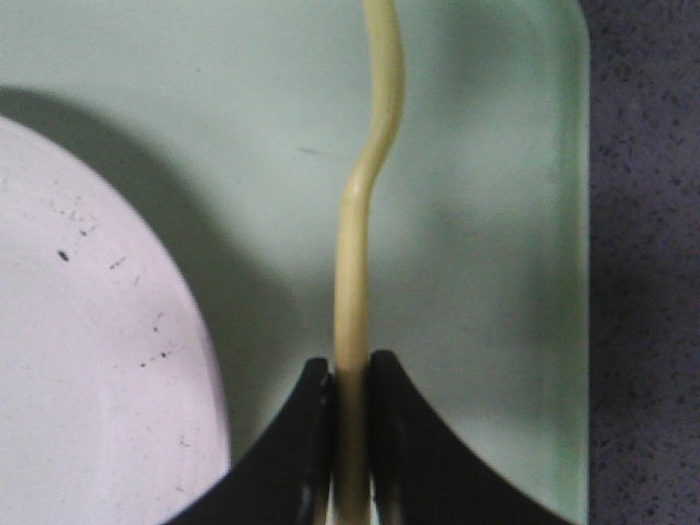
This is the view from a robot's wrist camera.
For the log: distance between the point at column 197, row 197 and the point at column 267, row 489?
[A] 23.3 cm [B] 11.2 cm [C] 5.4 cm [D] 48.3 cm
B
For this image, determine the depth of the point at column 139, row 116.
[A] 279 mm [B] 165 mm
B
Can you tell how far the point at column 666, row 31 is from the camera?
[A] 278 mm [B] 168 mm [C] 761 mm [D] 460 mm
B
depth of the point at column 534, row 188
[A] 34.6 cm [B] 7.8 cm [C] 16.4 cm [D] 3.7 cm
C
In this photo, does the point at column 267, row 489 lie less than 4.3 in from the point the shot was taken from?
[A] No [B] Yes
B
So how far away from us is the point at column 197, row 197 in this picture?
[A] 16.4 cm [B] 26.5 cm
A
